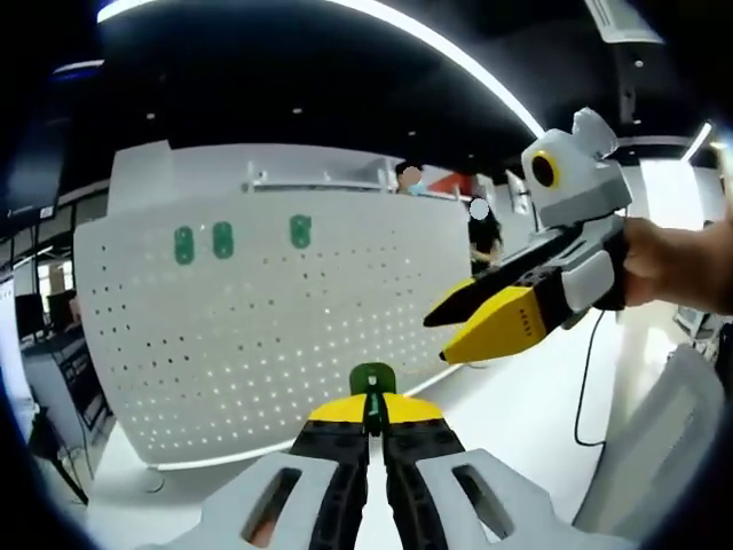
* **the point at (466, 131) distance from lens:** 2.94 m
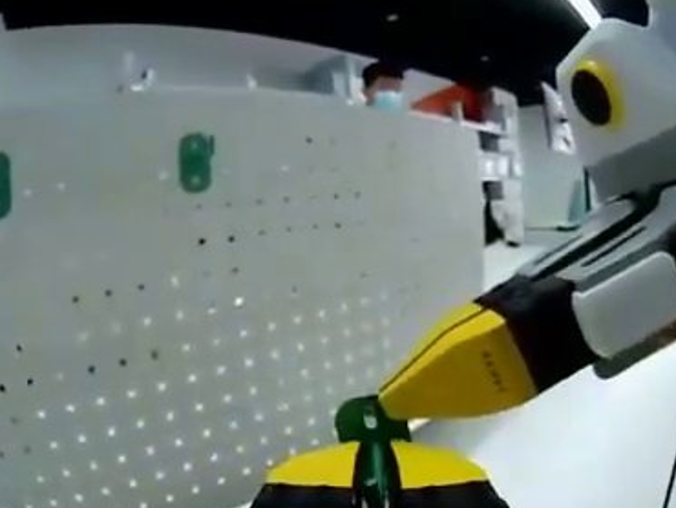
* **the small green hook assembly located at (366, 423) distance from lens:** 0.12 m
